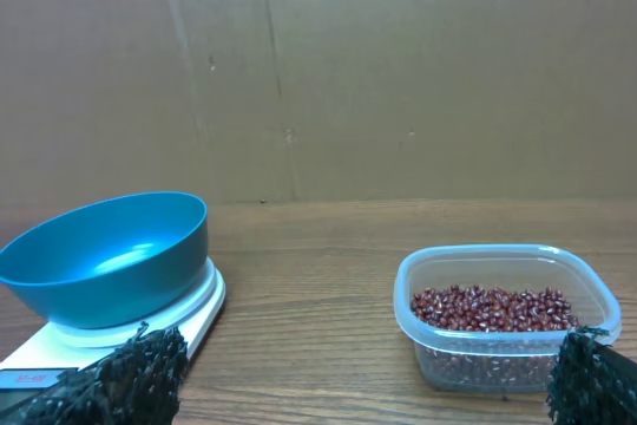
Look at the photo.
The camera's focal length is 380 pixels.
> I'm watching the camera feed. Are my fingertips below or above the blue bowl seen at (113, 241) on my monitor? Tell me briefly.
In the photo, the fingertips are below the blue bowl seen at (113, 241).
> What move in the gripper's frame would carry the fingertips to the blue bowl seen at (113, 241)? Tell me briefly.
Move 288 mm left, 133 mm down and 291 mm forward.
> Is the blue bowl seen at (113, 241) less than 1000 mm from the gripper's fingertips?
yes
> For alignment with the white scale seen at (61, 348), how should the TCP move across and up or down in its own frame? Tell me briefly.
Move 272 mm left and 175 mm down.
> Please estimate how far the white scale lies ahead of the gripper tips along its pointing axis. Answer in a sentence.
Projected onto the approach axis, the distance from the fingertips to the white scale comes to 176 mm.
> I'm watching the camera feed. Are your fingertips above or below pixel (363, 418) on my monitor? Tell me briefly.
The fingertips appear above pixel (363, 418) in the photo.
